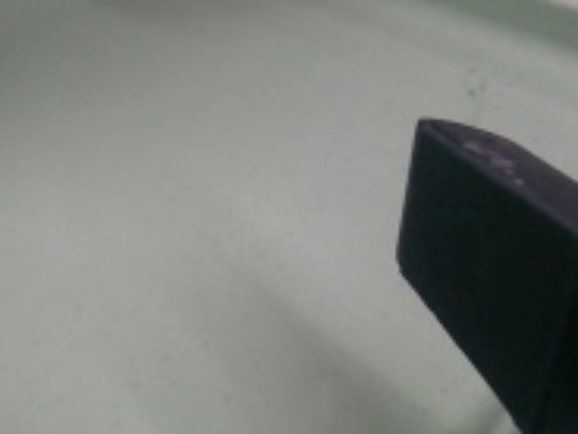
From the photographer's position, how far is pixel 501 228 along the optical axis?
91 mm

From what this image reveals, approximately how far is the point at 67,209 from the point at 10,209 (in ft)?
0.06

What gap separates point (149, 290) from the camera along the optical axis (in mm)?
159

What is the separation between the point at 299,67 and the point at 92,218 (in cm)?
7.2

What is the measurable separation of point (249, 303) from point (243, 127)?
0.05 metres

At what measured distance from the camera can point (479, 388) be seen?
0.14 m

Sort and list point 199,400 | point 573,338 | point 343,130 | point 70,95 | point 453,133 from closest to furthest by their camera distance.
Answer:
point 573,338, point 453,133, point 199,400, point 343,130, point 70,95

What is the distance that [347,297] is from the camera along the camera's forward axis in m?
0.15

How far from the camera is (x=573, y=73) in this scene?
18.2 cm

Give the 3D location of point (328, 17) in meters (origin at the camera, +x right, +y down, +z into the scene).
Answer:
(0.011, -0.059, 0.207)

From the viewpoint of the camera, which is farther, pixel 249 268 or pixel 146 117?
pixel 146 117

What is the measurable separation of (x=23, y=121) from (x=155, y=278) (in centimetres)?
7.7

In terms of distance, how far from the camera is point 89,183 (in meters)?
0.18

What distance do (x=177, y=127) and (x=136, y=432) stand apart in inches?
3.37

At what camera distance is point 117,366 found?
0.15 meters

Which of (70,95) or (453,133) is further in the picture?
(70,95)

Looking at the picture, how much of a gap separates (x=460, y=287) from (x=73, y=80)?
0.494ft

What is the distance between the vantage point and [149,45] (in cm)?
21.2

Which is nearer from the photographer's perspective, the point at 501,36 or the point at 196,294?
the point at 196,294

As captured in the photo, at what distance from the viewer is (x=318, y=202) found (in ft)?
0.56

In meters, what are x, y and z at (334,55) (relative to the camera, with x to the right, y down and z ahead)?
(0.012, -0.046, 0.198)

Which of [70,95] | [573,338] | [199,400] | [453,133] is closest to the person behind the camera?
[573,338]

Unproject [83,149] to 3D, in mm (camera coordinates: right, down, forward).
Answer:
(-59, -19, 189)
